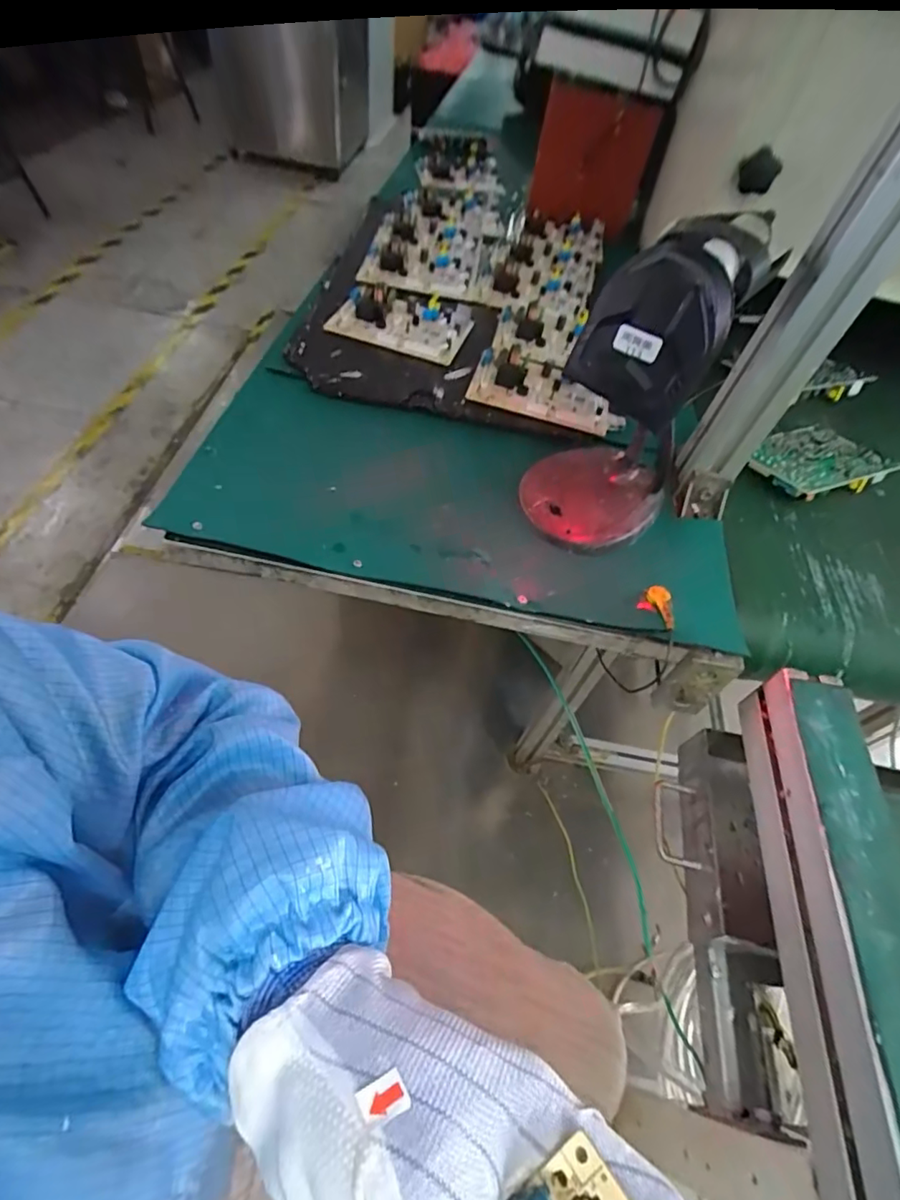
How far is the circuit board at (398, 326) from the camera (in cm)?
60.5
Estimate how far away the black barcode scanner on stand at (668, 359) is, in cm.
39.7
